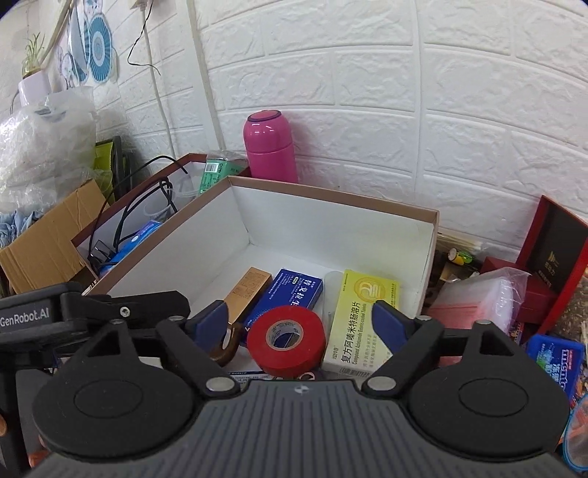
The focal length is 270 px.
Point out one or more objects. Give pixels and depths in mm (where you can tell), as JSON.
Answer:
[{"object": "pink bottle", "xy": [271, 146], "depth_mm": 328}, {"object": "blue pack", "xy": [555, 356]}, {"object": "pink plastic bag", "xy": [477, 298], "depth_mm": 176}]

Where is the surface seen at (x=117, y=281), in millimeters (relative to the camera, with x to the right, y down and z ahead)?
(-189, 45, 232)

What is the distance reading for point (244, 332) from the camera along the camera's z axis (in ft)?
0.908

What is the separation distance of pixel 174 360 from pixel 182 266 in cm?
26.5

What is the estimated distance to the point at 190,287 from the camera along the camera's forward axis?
32.8 cm

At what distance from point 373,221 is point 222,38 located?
34.4 centimetres

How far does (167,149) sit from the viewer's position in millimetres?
549

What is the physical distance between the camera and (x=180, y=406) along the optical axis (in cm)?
4.5

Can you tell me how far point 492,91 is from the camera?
7.90 inches

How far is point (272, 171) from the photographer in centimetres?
34.9

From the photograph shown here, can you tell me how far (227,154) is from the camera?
39.3 cm

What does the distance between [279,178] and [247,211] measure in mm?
62

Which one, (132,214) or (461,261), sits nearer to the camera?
(461,261)

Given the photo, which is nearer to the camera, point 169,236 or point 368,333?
point 368,333

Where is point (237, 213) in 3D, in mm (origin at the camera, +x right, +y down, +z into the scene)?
(-90, -35, 375)

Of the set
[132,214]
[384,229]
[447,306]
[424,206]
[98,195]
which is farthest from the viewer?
[98,195]

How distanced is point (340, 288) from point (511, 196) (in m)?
0.231

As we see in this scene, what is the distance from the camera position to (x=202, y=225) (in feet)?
1.068
